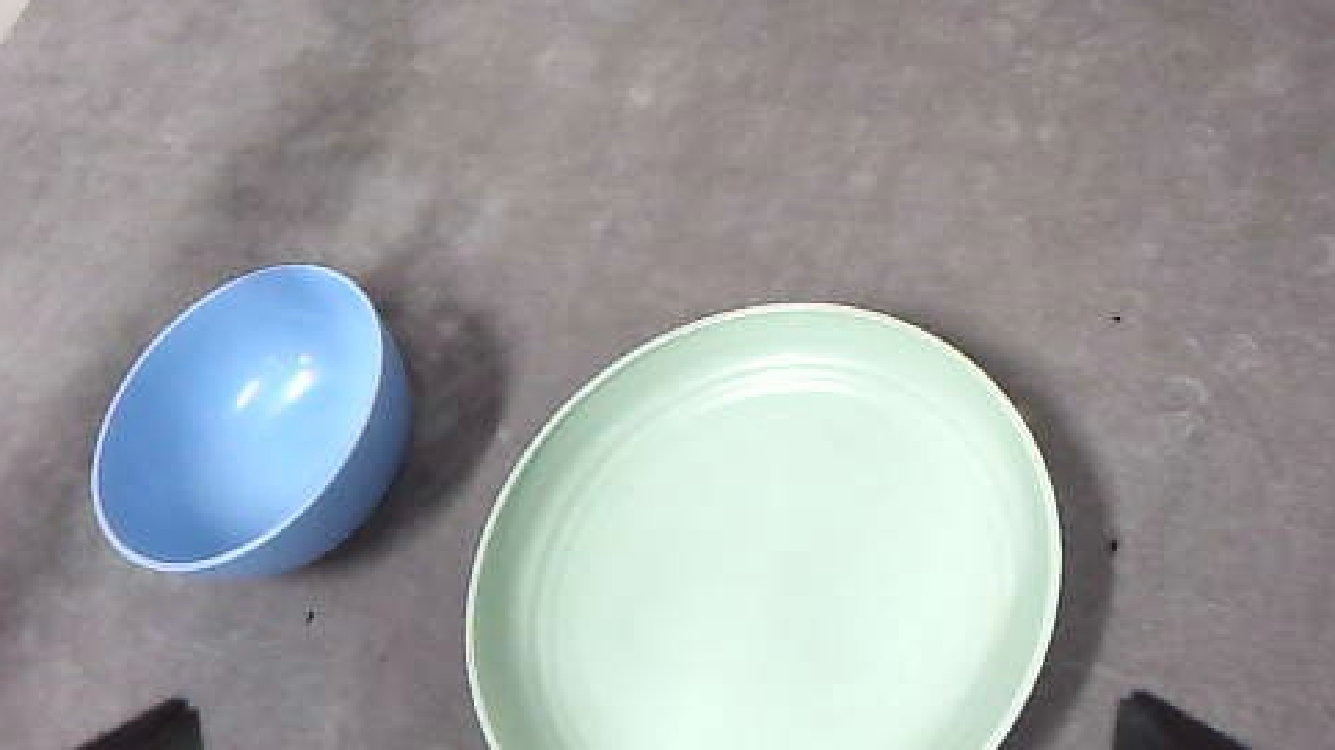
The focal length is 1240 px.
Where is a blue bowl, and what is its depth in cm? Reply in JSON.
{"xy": [252, 442], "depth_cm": 53.3}
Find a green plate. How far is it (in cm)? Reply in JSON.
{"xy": [765, 580], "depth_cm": 41.2}
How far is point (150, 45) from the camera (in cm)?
74.1
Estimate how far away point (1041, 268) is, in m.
0.434
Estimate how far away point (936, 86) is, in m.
0.490
